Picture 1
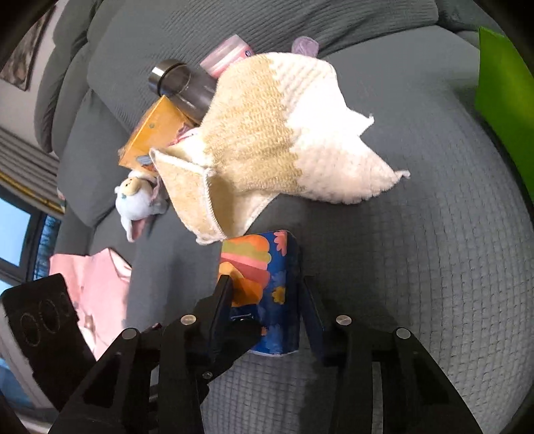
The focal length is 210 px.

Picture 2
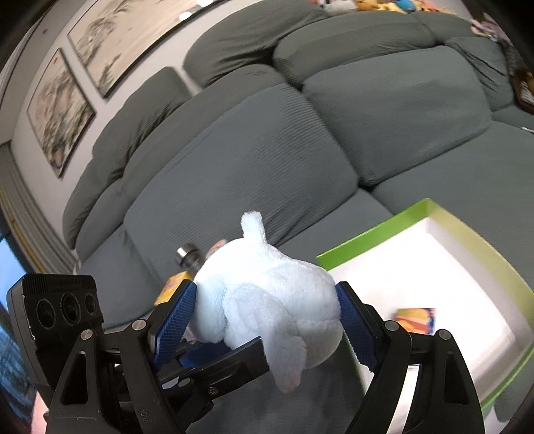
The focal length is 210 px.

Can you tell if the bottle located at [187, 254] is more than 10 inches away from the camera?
yep

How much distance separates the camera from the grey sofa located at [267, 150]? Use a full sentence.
The depth of the grey sofa located at [267, 150] is 17.2 inches.

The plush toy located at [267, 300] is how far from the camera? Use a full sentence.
The plush toy located at [267, 300] sits 3.9 inches from the camera.

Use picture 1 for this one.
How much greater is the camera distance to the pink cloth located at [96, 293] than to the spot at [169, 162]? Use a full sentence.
Behind the spot at [169, 162], at a greater camera distance, sits the pink cloth located at [96, 293], by 11.6 inches.

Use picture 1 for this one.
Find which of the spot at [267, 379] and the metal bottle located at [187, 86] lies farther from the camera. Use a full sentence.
Of the spot at [267, 379] and the metal bottle located at [187, 86], the more distant from the viewpoint is the metal bottle located at [187, 86].

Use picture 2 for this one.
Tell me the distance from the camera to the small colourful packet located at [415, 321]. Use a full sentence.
From the look of it, the small colourful packet located at [415, 321] is 6.4 inches from the camera.

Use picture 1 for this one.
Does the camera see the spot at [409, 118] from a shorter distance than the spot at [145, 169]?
yep

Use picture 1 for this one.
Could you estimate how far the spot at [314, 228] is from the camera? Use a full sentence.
From where the picture was taken, the spot at [314, 228] is about 5.2 inches away.

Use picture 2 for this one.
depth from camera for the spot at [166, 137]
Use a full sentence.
The distance from the camera to the spot at [166, 137] is 22.9 inches.

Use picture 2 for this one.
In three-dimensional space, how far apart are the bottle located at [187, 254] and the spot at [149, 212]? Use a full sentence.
Measured in 3D, the distance from the bottle located at [187, 254] to the spot at [149, 212] is 7.9 inches.

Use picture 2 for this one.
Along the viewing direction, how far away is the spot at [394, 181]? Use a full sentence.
The depth at the spot at [394, 181] is 17.0 inches.

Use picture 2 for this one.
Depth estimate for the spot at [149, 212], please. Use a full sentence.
From where the picture was taken, the spot at [149, 212] is about 21.6 inches away.

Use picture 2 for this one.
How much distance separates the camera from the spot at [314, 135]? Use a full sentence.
The spot at [314, 135] lies at roughly 17.0 inches from the camera.

